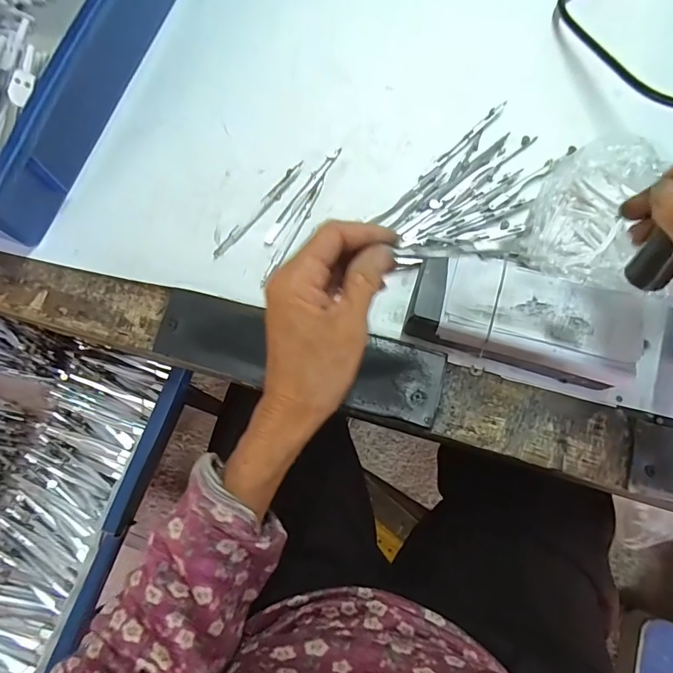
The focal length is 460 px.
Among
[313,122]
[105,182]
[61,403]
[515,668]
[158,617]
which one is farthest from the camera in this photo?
[61,403]

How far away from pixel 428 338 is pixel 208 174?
9.15 inches

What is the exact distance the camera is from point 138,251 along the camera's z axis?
0.374 m

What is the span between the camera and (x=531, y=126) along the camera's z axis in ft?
1.331

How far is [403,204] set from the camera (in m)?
0.382

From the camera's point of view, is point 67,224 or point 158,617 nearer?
point 158,617

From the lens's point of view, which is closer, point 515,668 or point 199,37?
point 515,668

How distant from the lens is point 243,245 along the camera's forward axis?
1.235 feet

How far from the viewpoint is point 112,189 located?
0.376 m

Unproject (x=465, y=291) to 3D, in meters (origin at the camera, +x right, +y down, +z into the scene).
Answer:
(0.089, -0.031, 0.317)

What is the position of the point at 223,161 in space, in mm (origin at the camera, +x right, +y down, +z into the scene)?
(-99, -153, 399)

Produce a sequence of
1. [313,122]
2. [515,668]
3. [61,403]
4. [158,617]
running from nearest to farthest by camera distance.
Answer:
[158,617] < [515,668] < [313,122] < [61,403]

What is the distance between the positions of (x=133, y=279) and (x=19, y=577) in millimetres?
305

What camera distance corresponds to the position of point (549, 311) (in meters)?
0.311

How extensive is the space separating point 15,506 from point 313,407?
0.394m

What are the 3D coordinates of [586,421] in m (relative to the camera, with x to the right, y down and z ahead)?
(0.183, 0.062, 0.336)

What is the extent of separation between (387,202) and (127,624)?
0.340 meters

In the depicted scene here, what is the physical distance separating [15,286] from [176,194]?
0.490ft

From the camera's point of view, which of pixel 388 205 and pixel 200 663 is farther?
pixel 388 205

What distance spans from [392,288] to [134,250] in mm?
211

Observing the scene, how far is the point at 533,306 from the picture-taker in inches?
12.28

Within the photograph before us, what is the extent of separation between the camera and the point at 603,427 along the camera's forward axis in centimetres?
33.5

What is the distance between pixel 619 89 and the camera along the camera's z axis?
416 millimetres
